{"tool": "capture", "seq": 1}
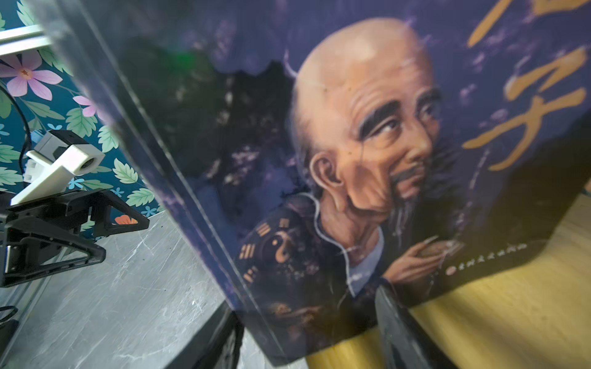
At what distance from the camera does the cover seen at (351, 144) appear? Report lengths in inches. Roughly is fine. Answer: 2 inches
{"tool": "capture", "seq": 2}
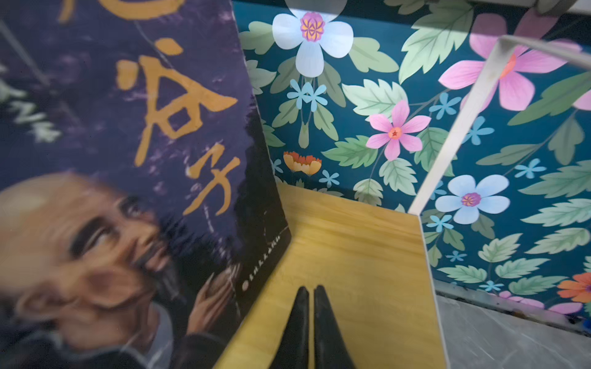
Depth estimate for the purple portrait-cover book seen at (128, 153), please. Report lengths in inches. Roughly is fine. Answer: 3 inches
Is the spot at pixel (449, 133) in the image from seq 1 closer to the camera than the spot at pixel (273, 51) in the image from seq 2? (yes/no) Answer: Yes
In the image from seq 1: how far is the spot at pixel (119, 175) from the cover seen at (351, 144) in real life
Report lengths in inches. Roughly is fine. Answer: 29 inches
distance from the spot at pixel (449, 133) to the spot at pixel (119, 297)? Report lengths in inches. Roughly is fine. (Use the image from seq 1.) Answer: 22 inches
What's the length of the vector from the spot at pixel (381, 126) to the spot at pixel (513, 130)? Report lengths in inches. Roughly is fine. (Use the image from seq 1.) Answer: 2 inches
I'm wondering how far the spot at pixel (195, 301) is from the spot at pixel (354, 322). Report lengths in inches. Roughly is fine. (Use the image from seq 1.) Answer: 15 inches
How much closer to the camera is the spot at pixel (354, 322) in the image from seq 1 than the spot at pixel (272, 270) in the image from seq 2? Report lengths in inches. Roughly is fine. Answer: 4 inches
